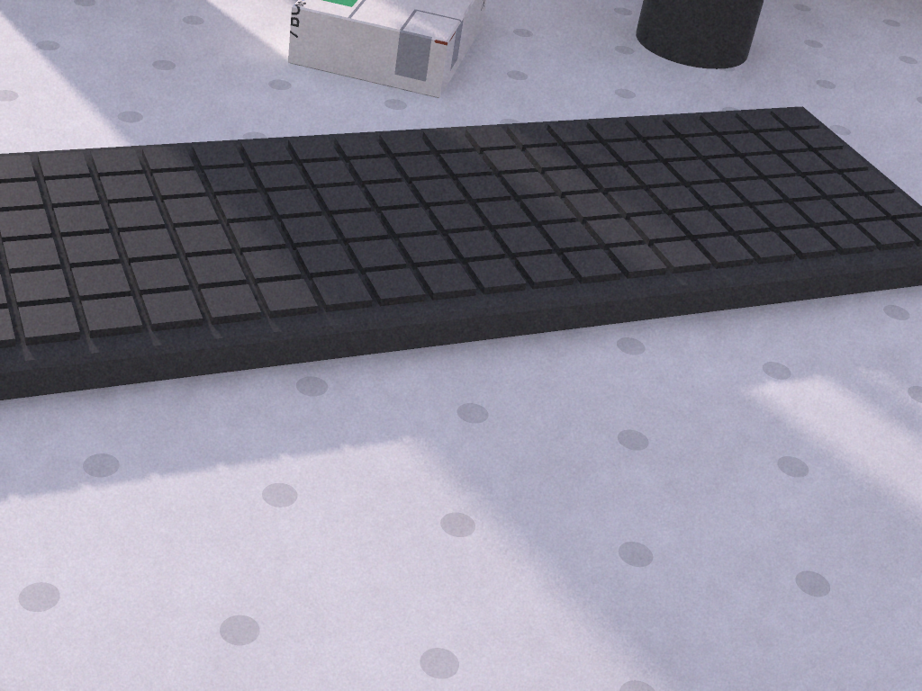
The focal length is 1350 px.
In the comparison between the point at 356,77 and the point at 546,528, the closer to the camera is the point at 546,528.
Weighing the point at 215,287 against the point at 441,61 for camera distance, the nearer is the point at 215,287.
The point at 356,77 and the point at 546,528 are 29.4 centimetres apart.
